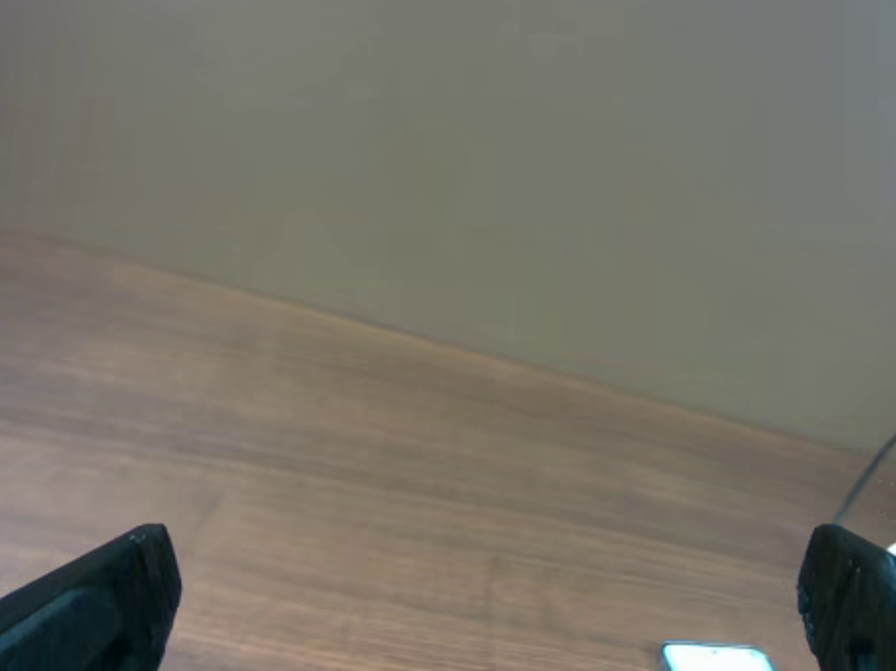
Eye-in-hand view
How far off are the gripper fingertips from the phone?
a. 0.211 m
b. 0.327 m
Answer:
b
